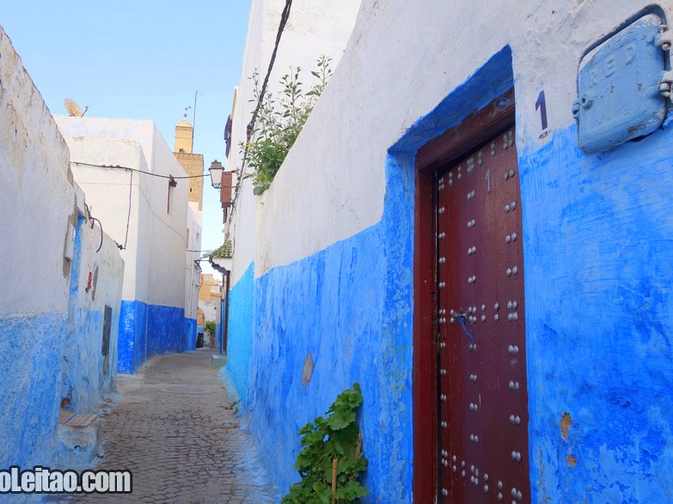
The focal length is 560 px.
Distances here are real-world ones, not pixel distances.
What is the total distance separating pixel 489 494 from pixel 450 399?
0.46m

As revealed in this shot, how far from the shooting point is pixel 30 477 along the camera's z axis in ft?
13.2

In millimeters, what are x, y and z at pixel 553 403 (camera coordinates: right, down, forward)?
(555, 390, 1453)

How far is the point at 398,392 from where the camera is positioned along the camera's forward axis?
2603mm

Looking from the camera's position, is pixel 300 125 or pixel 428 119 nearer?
pixel 428 119

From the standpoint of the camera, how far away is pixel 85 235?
6669 millimetres

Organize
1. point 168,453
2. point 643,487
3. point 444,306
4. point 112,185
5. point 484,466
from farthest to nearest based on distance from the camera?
point 112,185 > point 168,453 > point 444,306 > point 484,466 > point 643,487

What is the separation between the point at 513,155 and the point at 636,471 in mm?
1166

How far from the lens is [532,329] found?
158cm

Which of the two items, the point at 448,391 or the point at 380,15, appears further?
the point at 380,15

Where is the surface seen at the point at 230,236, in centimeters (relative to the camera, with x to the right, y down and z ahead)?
(-348, -51, 1841)

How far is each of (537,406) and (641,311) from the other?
446 millimetres

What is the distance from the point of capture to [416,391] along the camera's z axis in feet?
8.46

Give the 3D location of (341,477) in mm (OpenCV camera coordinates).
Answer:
(25, 1132, 2816)

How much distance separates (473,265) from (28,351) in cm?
328

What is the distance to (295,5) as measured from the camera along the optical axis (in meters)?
9.36

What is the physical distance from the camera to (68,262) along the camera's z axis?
5435mm

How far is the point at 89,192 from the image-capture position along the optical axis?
1453cm

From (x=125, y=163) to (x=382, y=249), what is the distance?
13553mm

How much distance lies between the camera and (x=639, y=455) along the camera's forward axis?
1.18m

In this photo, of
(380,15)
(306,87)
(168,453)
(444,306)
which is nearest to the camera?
(444,306)

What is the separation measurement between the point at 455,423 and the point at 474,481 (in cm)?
27

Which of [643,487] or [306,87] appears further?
[306,87]
